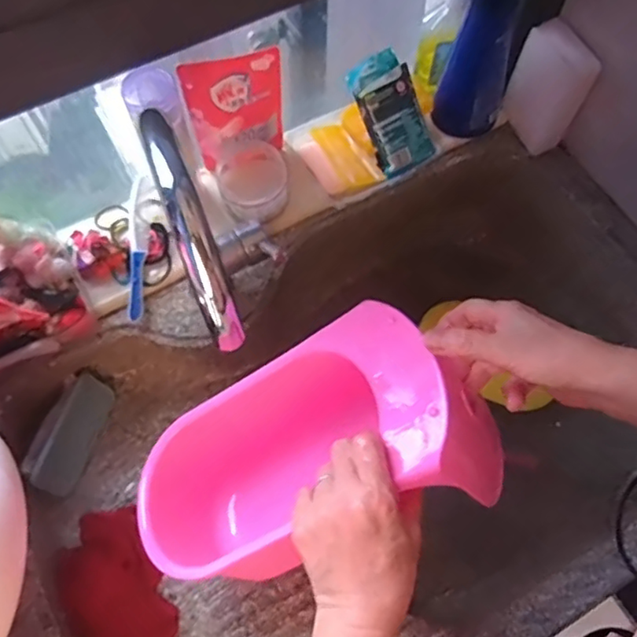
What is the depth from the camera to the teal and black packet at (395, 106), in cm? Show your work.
Opposite edges: (369, 56), (413, 167)
Actual size across the line of sight ≈ 14.9 cm
Apparent size = √((413 - 369)² + (167 - 56)²) = 119 px
Focal length ≈ 600 px
Distance from the camera = focal length · actual size / apparent size = 600 · 14.9 / 119 = 75.1 cm
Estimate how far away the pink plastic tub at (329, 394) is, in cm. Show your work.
Opposite edges: (138, 529), (492, 415)
Actual size across the line of sight ≈ 32.1 cm
Apparent size = √((492 - 138)² + (529 - 415)²) = 372 px
Distance from the camera = focal length · actual size / apparent size = 600 · 32.1 / 372 = 51.8 cm
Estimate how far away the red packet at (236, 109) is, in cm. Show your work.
Opposite edges: (194, 62), (214, 171)
Actual size across the line of sight ≈ 13.0 cm
Apparent size = √((214 - 194)² + (171 - 62)²) = 111 px
Distance from the camera = focal length · actual size / apparent size = 600 · 13.0 / 111 = 70.3 cm
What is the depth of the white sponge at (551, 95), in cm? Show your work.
Opposite edges: (576, 35), (517, 136)
Actual size across the line of sight ≈ 14.7 cm
Apparent size = √((576 - 517)² + (136 - 35)²) = 117 px
Distance from the camera = focal length · actual size / apparent size = 600 · 14.7 / 117 = 75.4 cm
